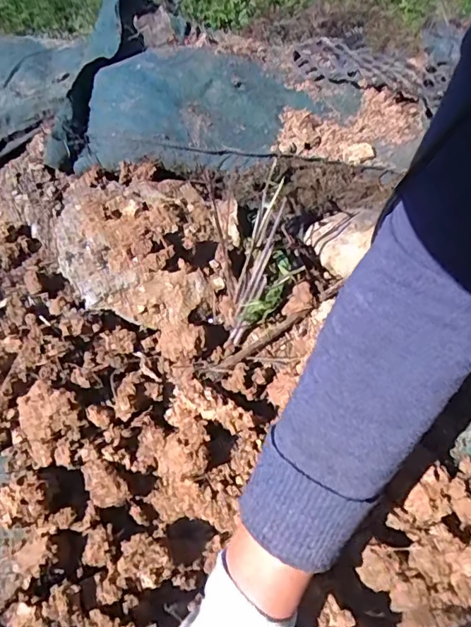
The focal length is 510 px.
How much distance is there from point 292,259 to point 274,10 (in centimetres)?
171.0

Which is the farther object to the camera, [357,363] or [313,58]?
[313,58]

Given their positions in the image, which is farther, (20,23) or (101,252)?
(20,23)

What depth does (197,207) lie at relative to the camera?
0.603 m

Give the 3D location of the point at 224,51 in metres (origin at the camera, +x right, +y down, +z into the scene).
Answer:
(-0.015, -0.344, 0.657)

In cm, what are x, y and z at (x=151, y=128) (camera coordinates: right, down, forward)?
(-10.3, -22.6, 61.2)

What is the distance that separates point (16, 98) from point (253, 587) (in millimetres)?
673

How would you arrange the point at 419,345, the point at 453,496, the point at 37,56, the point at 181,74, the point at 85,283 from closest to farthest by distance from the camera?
the point at 419,345
the point at 453,496
the point at 85,283
the point at 181,74
the point at 37,56

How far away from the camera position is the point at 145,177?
604mm

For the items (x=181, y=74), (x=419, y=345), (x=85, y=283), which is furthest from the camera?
(x=181, y=74)

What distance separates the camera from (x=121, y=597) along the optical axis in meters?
0.408

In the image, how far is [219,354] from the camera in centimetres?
53.4

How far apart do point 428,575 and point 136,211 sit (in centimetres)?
43.0

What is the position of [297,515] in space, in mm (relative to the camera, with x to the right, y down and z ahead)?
(36, 120, 315)

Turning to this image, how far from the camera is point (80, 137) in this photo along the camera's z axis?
623 millimetres

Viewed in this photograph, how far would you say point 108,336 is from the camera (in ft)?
1.764

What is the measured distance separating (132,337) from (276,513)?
0.900ft

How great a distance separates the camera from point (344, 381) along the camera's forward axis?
1.008 feet

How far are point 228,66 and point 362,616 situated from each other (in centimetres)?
59.8

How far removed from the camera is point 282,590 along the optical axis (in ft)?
1.057

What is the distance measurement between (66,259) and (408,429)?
1.290ft

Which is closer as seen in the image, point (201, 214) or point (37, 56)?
point (201, 214)

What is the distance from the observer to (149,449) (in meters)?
0.479
